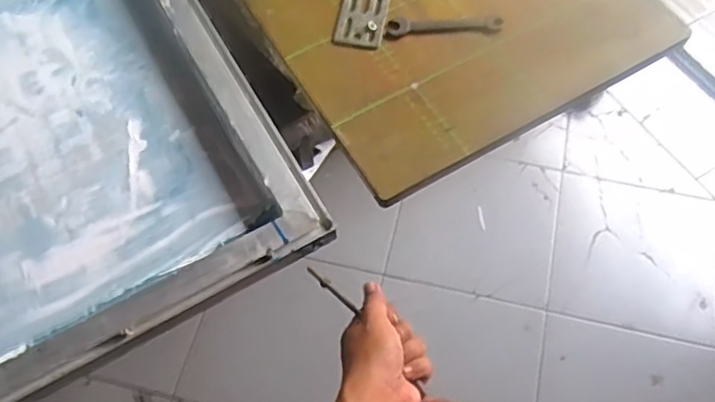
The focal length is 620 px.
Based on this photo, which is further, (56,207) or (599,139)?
(599,139)

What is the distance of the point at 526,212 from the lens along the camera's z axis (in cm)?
158.3

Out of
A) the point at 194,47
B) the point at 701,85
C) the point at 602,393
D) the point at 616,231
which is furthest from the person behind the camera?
the point at 701,85

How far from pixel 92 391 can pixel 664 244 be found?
145.4 cm

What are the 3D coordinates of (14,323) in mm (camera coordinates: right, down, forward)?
(-291, 104, 528)

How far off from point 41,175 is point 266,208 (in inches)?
8.45

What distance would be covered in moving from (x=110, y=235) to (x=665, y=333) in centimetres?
136.4

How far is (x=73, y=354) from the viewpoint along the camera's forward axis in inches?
19.68

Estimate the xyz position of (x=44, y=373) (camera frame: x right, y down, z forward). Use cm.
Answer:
(-24.7, 13.6, 49.3)

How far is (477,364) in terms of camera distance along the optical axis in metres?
1.504

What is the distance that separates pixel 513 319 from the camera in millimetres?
1478

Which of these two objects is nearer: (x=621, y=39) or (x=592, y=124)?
(x=621, y=39)

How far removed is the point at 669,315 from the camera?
58.74 inches

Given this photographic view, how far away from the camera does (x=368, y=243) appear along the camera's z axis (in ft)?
5.154

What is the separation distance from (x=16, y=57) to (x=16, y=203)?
16.7cm

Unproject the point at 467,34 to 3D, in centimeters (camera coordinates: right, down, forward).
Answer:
(11.9, -17.9, 66.9)

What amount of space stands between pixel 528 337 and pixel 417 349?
102.2 centimetres

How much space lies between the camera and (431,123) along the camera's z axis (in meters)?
0.619

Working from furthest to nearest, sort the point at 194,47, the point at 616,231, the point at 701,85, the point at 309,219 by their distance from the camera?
the point at 701,85 > the point at 616,231 > the point at 194,47 > the point at 309,219

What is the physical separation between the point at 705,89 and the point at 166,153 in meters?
1.652

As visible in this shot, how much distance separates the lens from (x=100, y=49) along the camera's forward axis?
0.639 metres

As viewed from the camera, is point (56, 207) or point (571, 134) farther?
point (571, 134)

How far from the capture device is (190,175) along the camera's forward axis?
0.582 meters
